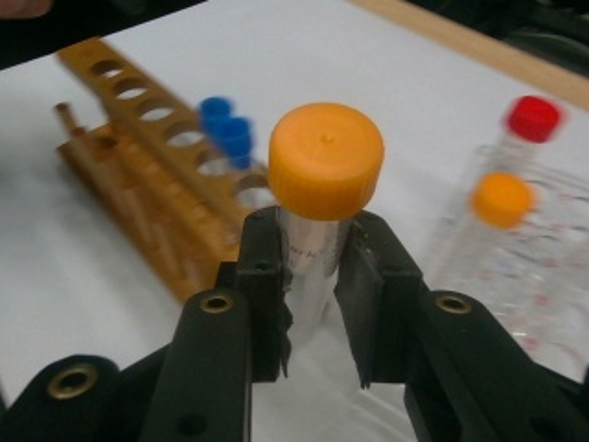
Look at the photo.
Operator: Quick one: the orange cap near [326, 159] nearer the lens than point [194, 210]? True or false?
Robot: True
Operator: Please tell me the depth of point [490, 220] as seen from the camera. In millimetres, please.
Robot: 155 millimetres
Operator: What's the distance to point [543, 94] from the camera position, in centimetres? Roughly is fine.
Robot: 41 centimetres
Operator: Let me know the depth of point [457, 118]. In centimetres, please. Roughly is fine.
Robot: 38 centimetres
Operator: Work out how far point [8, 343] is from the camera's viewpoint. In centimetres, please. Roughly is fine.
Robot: 23 centimetres
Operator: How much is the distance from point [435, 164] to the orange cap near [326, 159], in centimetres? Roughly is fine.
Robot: 31 centimetres
